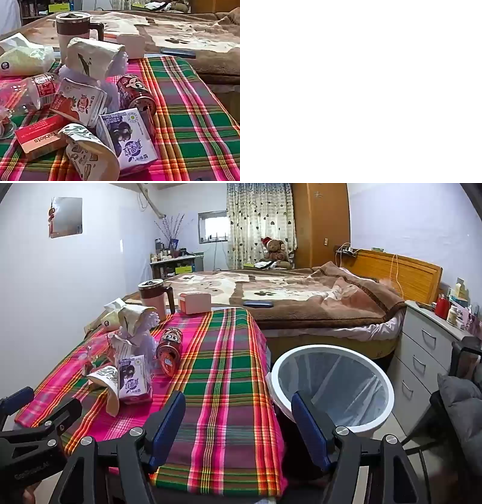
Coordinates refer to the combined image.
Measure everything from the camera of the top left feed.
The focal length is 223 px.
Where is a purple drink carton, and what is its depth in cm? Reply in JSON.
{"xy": [130, 139], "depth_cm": 24.7}
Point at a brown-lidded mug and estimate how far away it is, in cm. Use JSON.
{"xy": [74, 29], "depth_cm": 49.5}
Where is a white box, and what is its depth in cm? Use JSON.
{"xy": [132, 45], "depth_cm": 56.9}
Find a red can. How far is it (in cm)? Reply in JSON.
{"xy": [136, 94], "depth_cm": 33.3}
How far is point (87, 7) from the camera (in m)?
2.598
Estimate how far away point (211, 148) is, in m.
0.283
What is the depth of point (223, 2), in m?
1.712
